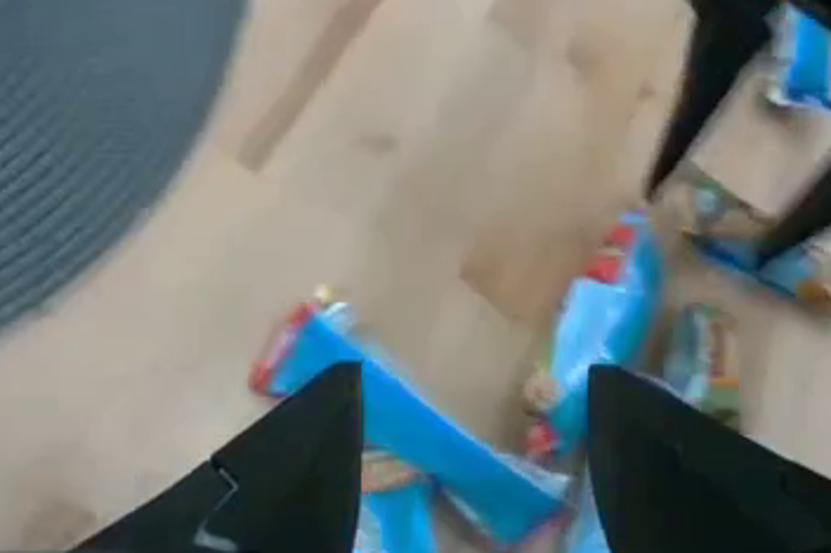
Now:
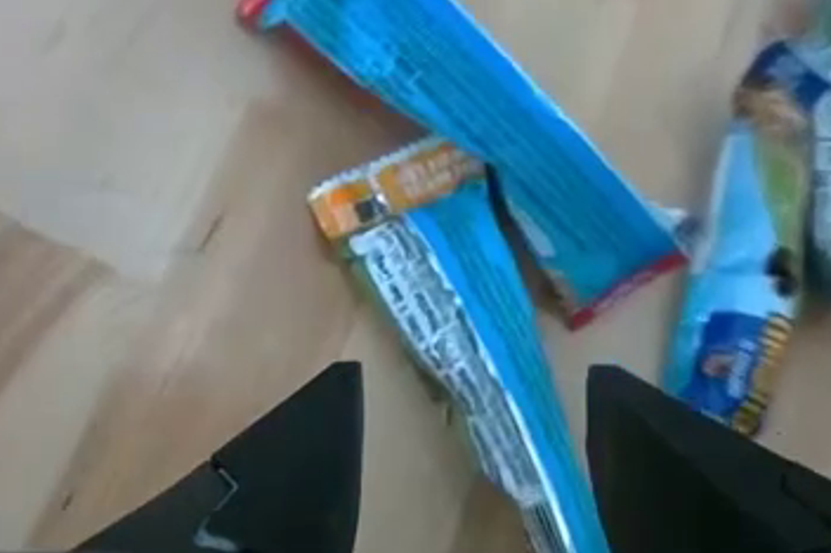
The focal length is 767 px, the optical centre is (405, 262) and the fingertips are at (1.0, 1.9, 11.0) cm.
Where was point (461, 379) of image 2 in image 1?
out of view
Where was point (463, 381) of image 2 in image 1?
out of view
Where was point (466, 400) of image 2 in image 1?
out of view
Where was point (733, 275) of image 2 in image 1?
[590, 552]
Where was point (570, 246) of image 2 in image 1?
[487, 515]
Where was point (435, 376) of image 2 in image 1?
out of view
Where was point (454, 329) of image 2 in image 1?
out of view
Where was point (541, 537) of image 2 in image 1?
out of view
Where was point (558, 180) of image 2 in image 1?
[474, 477]
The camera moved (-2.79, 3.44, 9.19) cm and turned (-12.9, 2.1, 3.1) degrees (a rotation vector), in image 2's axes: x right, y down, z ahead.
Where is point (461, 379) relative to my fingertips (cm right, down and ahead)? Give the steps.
Same point in image 1: out of view, so can't triangulate
Depth by eye ≈ 16.8 cm
Right of the camera = (x - centre x) * depth / focal length = (461 - 405) * 16.8 / 767 = 1.2 cm
Down from the camera = (y - centre y) * depth / focal length = (379 - 262) * 16.8 / 767 = 2.6 cm
Offset = (right, down, depth) - fingertips = (1.2, 2.6, 16.8) - (1.0, 1.9, 11.0) = (0.2, 0.7, 5.8) cm
Between the fingers? no
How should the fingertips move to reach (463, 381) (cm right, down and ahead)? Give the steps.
Same point in image 1: out of view, so can't triangulate
Depth by eye ≈ 16.7 cm
Right of the camera = (x - centre x) * depth / focal length = (463 - 405) * 16.7 / 767 = 1.3 cm
Down from the camera = (y - centre y) * depth / focal length = (381 - 262) * 16.7 / 767 = 2.6 cm
Offset = (right, down, depth) - fingertips = (1.3, 2.6, 16.7) - (1.0, 1.9, 11.0) = (0.3, 0.7, 5.7) cm
Between the fingers? no
